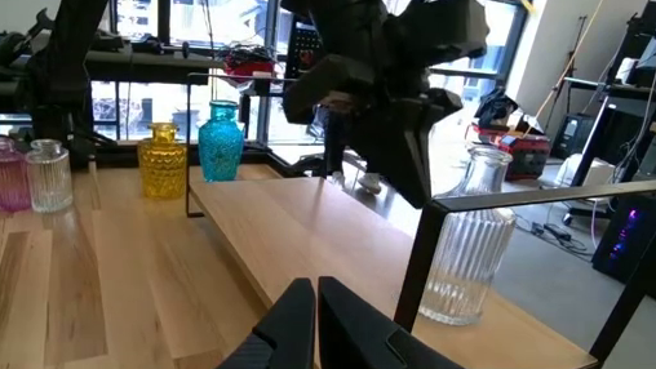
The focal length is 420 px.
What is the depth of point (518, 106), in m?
4.538
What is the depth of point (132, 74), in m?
1.051
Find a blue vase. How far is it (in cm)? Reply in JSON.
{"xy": [220, 133], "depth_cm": 63.4}
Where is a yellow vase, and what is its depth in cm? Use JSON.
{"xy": [162, 154], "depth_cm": 58.9}
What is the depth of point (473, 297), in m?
0.310
